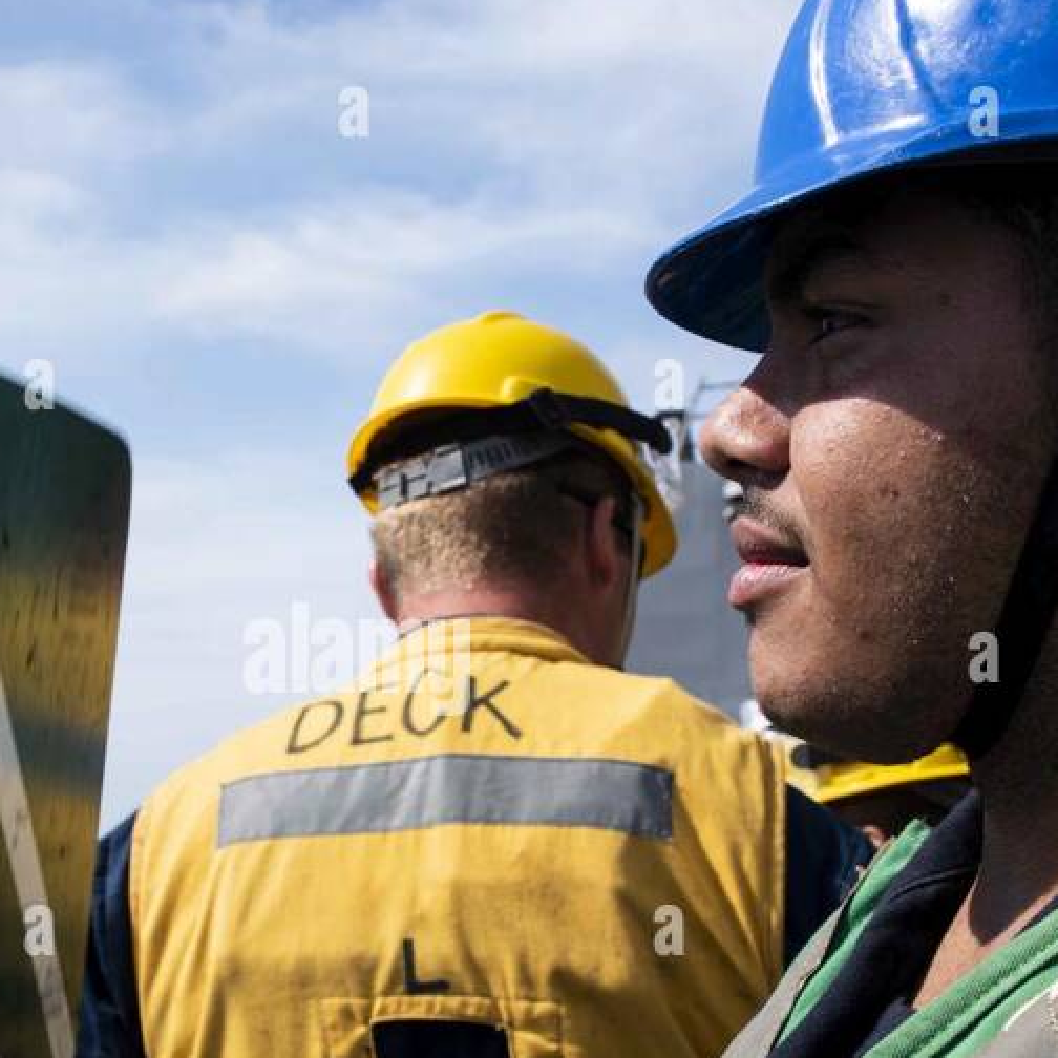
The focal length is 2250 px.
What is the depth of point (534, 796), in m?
1.362
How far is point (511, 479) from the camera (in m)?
1.557
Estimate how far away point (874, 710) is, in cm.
82.2
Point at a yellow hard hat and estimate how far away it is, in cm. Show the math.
Position in the image: (523, 389)
Edge pixels: (387, 370), (666, 448)
Apparent size = sqrt((666 - 387)^2 + (448 - 370)^2) = 290 px
Real size: about 21.3 cm
Depth = focal length * real size / apparent size = 2250 * 21.3 / 290 = 165.3 cm
